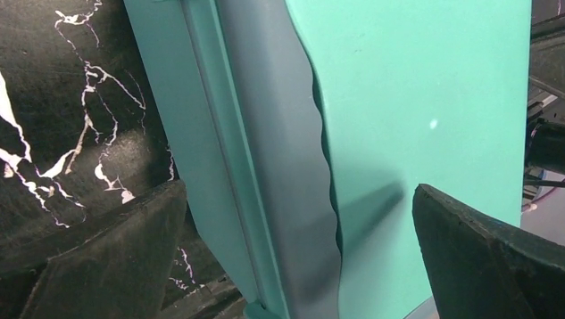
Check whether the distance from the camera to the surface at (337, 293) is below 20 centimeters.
yes
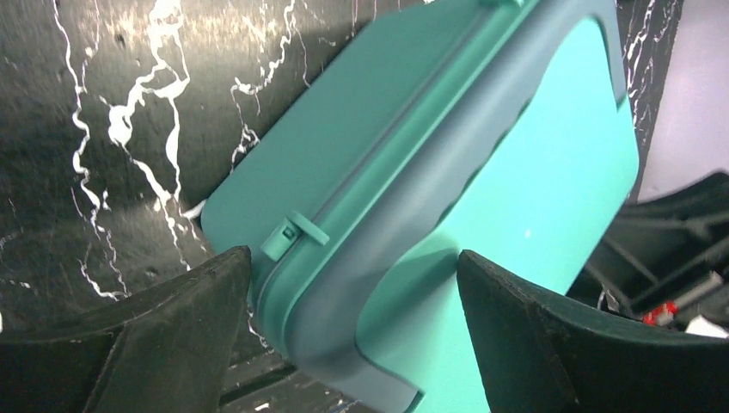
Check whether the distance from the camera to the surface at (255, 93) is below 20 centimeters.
no
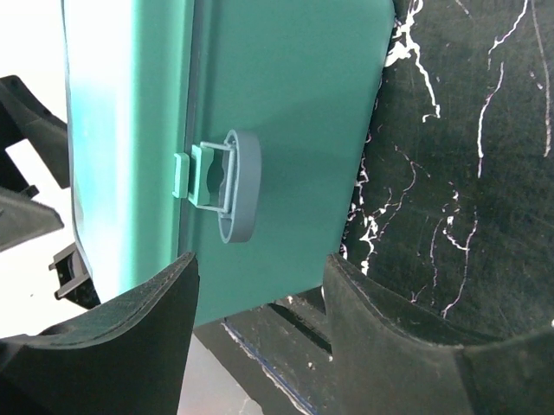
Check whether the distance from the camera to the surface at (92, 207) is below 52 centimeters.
yes
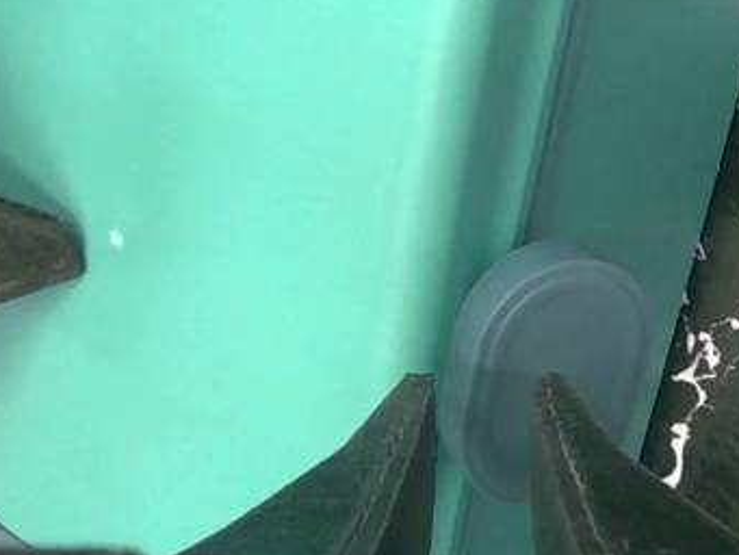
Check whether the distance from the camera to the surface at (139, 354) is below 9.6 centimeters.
no
